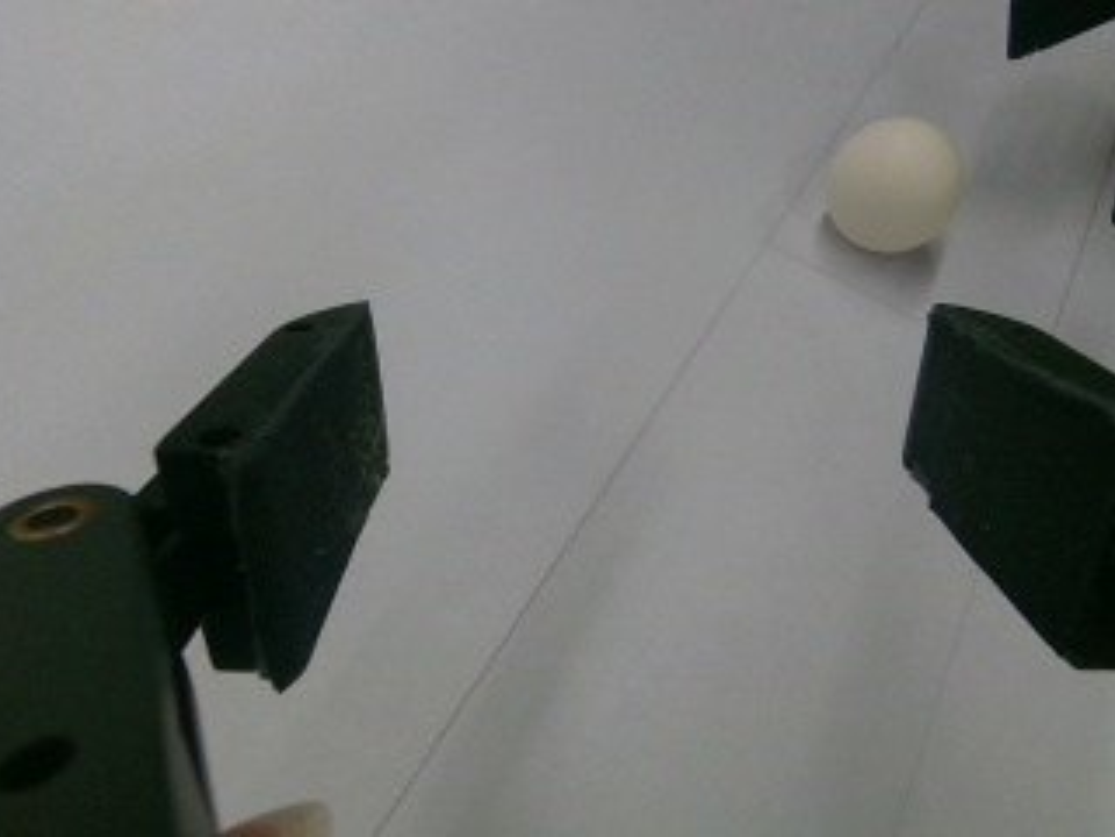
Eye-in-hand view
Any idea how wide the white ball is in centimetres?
About 3.6 centimetres across.
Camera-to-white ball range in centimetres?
Somewhere near 21.7 centimetres.
